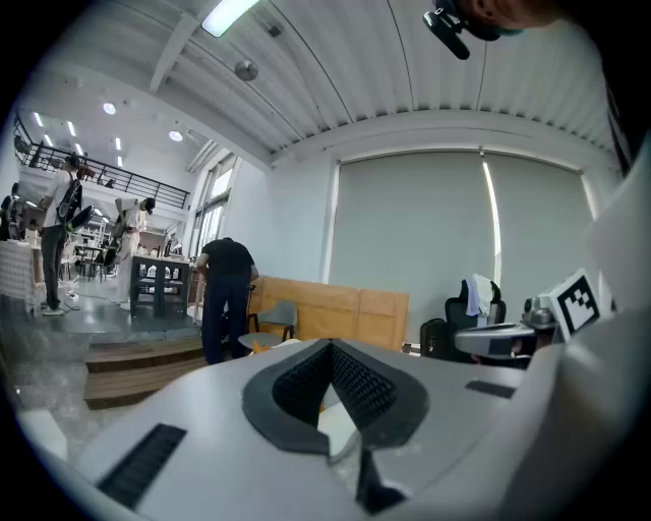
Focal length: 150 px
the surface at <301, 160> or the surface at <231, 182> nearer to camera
the surface at <301, 160>
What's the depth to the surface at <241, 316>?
roughly 1.36 m
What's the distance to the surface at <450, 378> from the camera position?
roughly 0.05 m
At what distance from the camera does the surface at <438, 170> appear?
roughly 1.27 m
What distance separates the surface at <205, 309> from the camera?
roughly 1.14 m
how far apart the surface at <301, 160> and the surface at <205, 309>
roughly 2.16 m
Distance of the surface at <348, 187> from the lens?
roughly 1.72 m
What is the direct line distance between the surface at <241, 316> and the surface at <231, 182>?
roughly 3.95 m
